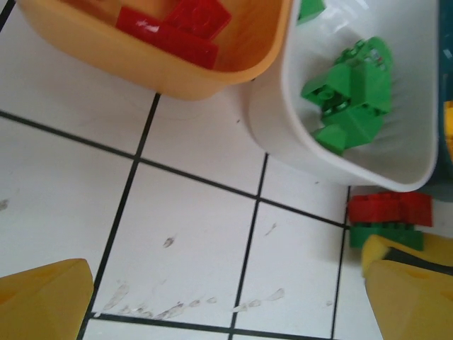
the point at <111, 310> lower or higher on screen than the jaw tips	lower
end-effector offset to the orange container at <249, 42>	1.5cm to the right, 6.6cm up, 15.5cm forward
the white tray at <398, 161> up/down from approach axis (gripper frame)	3.0cm down
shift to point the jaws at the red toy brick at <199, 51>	2.0cm to the left, 6.1cm up
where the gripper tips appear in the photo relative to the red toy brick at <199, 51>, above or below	below
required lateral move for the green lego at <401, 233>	right
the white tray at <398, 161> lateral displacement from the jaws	15.3cm to the right
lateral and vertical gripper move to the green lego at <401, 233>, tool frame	15.7cm to the right, 8.8cm down
